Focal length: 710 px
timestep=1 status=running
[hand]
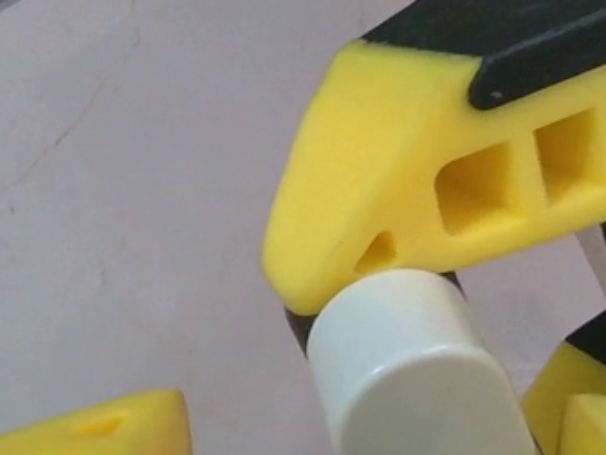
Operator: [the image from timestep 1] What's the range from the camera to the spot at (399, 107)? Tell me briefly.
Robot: Looks like 8.5 centimetres.
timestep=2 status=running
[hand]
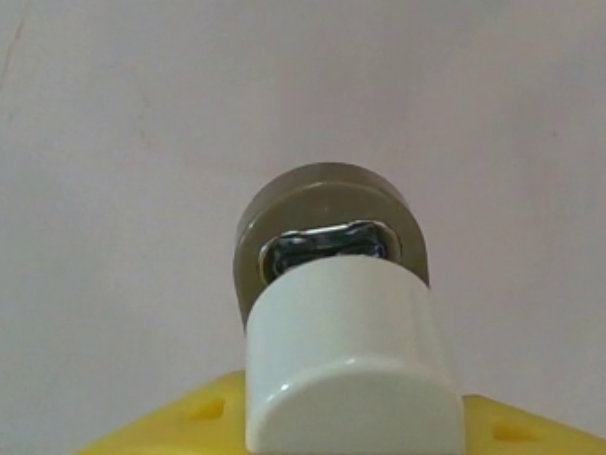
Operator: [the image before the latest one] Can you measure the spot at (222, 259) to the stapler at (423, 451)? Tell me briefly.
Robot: roughly 27.5 centimetres
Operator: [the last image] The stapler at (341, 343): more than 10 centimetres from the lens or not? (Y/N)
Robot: N
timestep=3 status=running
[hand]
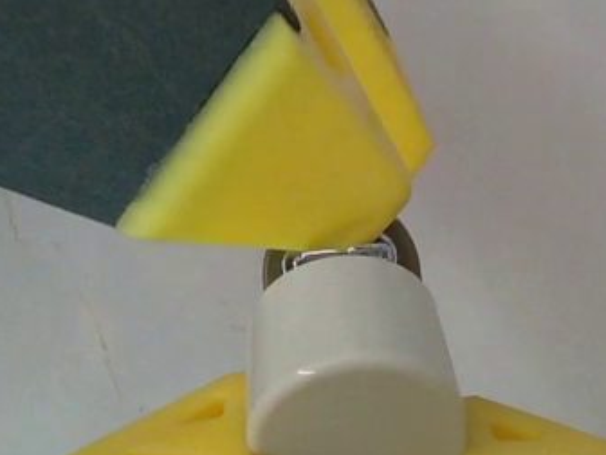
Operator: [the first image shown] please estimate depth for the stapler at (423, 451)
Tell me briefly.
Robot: Roughly 8.3 centimetres.
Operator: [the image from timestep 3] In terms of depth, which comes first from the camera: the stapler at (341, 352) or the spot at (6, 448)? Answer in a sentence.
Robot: The nearer one is the stapler at (341, 352).
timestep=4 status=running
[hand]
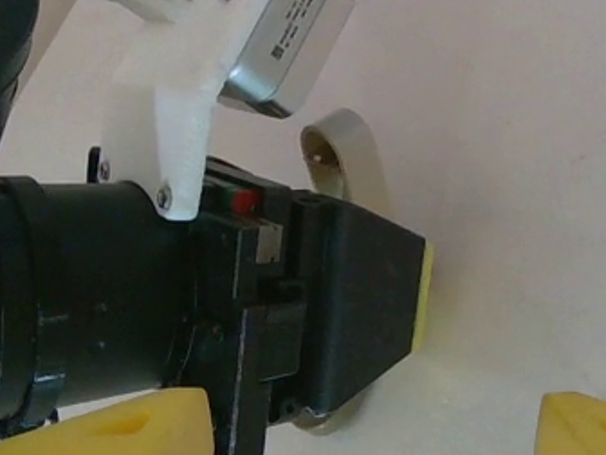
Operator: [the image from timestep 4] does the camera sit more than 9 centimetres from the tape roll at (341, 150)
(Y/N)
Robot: Y
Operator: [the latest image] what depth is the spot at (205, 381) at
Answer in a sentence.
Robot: The spot at (205, 381) sits about 17.6 centimetres away.
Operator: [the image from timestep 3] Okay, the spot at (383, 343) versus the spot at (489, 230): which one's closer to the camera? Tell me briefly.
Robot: the spot at (383, 343)
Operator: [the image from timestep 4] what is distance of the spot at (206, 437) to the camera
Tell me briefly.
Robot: Roughly 9.6 centimetres.
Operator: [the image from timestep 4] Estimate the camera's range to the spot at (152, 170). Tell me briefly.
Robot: 18.2 centimetres, roughly.
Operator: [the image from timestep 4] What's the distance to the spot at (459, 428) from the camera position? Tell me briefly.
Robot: 22.5 centimetres.
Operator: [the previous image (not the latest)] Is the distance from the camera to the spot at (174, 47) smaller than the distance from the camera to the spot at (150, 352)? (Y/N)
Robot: Y
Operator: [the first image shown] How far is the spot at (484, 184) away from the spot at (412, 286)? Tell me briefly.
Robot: approx 1.6 centimetres
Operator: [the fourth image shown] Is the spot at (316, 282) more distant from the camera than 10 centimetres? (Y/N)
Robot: Y
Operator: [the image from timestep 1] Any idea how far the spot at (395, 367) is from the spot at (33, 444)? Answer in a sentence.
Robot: My estimate is 3.9 centimetres.
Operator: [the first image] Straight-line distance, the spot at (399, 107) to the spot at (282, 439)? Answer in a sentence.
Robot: It's about 30.5 centimetres.
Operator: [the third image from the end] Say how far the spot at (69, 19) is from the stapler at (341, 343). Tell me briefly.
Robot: Around 24.8 centimetres.
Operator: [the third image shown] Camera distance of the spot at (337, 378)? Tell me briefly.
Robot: 6.6 centimetres from the camera.
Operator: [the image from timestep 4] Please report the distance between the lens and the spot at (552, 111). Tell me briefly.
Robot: Estimated at 24.5 centimetres.
